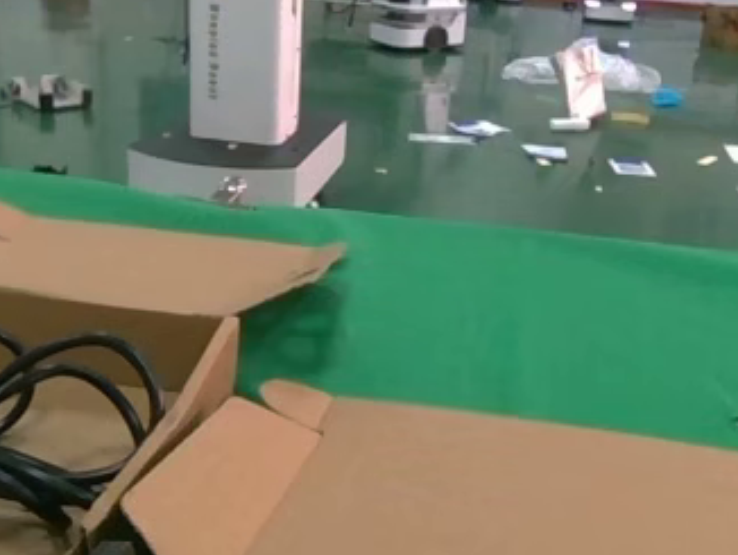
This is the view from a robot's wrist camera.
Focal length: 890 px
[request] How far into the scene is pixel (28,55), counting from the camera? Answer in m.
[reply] Pixel (28,55) sits about 4.9 m away.
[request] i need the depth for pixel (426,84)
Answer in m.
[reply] It's about 4.7 m away.
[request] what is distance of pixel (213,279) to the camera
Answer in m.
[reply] 0.6 m from the camera.
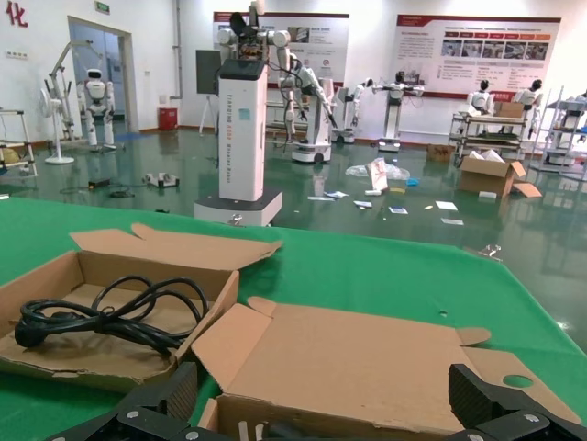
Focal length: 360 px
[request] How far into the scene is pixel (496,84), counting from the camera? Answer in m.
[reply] Pixel (496,84) sits about 5.9 m away.
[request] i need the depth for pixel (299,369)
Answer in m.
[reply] It's about 0.3 m away.
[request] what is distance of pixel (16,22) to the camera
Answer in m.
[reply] 4.5 m from the camera.
